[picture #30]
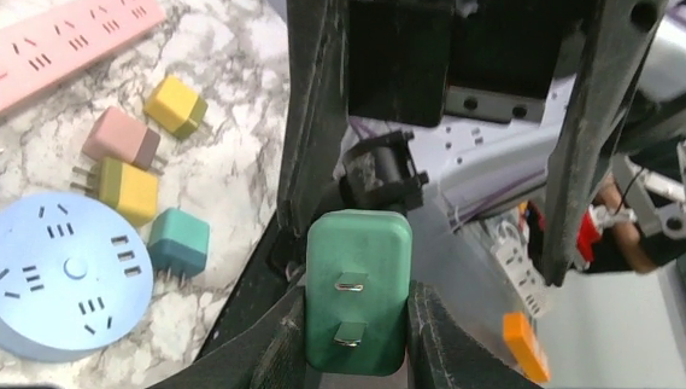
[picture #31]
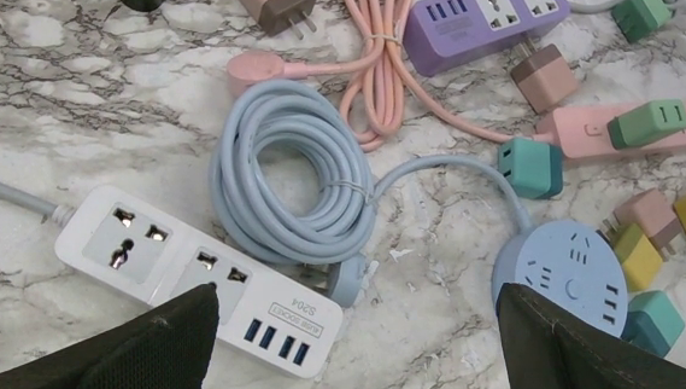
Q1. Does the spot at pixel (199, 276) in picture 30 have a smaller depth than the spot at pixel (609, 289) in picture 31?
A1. Nope.

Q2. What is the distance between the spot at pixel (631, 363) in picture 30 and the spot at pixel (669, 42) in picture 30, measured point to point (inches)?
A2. 97.9 inches.

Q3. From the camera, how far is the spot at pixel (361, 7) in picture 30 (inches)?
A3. 7.5 inches.

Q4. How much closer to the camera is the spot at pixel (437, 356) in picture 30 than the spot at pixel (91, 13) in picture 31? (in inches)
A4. 10.3 inches.

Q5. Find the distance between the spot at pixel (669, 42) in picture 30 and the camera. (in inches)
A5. 15.7 inches.

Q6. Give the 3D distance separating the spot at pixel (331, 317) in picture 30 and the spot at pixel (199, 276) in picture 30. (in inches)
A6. 13.7 inches.

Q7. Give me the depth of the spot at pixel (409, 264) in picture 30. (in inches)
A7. 5.1 inches.

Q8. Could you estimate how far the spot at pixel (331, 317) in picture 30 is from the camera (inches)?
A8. 5.2 inches.

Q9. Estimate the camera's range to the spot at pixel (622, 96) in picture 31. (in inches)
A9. 19.5 inches.

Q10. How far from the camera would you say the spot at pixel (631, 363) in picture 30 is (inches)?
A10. 94.2 inches.

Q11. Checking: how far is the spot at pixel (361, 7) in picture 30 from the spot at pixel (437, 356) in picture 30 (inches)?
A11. 5.5 inches.

